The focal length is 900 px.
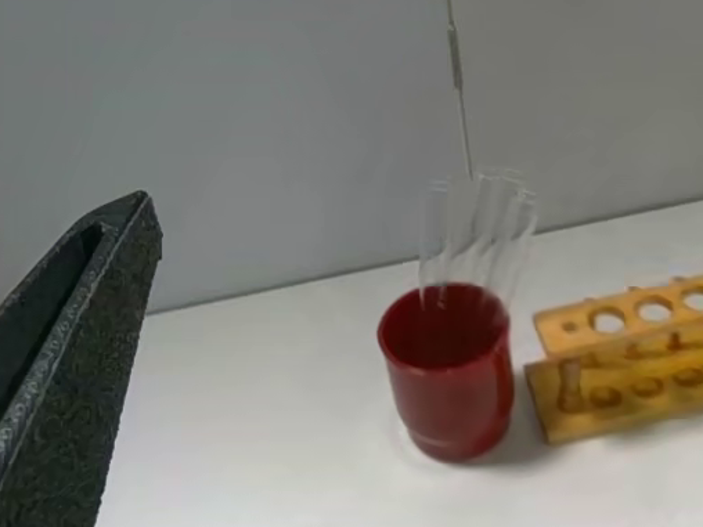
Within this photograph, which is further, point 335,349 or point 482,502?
point 335,349

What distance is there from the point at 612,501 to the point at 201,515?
258 mm

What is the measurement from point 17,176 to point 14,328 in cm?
62.3

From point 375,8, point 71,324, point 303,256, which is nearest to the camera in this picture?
point 71,324

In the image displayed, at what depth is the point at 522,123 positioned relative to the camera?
0.67 m

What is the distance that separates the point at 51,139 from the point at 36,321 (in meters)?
0.60

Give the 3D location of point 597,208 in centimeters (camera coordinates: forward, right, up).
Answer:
(72.8, 20.6, 4.6)

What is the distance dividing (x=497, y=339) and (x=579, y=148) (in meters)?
0.21

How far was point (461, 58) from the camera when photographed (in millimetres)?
639

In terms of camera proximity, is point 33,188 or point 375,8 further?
point 33,188

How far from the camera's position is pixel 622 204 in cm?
72.6

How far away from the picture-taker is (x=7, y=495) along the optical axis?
0.08 m

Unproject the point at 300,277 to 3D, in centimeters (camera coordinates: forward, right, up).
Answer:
(75.0, -3.9, -1.1)

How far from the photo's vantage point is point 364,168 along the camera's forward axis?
69.0 cm

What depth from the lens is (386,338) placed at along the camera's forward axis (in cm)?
54.9

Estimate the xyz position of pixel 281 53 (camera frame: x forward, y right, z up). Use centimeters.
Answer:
(62.9, -4.7, 14.7)

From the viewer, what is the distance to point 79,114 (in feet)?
2.13

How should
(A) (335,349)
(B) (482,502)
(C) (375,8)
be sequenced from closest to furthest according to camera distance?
(B) (482,502), (C) (375,8), (A) (335,349)

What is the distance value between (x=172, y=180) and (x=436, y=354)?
24.7 centimetres

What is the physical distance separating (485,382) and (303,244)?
247 mm

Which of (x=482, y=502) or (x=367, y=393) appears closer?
(x=482, y=502)

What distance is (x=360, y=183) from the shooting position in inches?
27.50

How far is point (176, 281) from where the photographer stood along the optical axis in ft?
2.44
